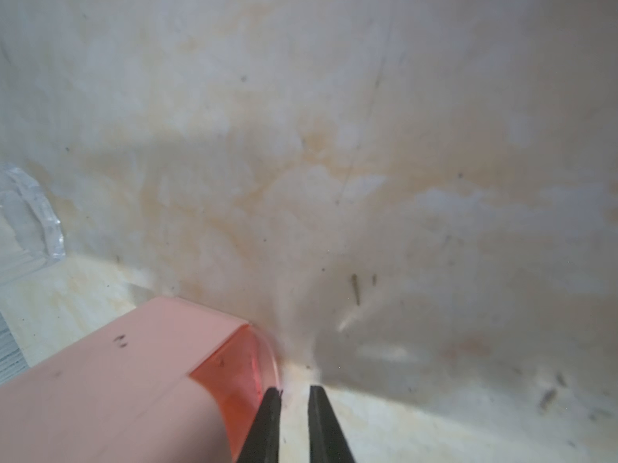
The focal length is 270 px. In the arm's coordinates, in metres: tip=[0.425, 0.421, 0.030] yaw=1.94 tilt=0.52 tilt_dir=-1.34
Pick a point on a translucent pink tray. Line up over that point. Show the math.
Translucent pink tray: at (233, 371)
Where the gripper would land: (308, 367)
Gap right in the picture ≈ -0.023 m
Gap up in the picture ≈ 0.001 m
Picture right, in the arm's axes = (cos(yaw), sin(yaw)) = (cos(1.94), sin(1.94)) = (-0.361, 0.933)
Picture up, in the arm's axes = (-sin(yaw), cos(yaw)) = (-0.933, -0.361)
Move = gap right · picture right + gap up · picture up = -0.023 · (-0.361, 0.933) + 0.001 · (-0.933, -0.361) = (0.007, -0.022) m
Target = tip + move = (0.425, 0.421) + (0.007, -0.022) = (0.432, 0.399) m
Distance to move = √(0.007² + (-0.022)²) = 0.023 m
Lined up before moving (within 0.02 m)? 0.023 ≥ 0.02, so no
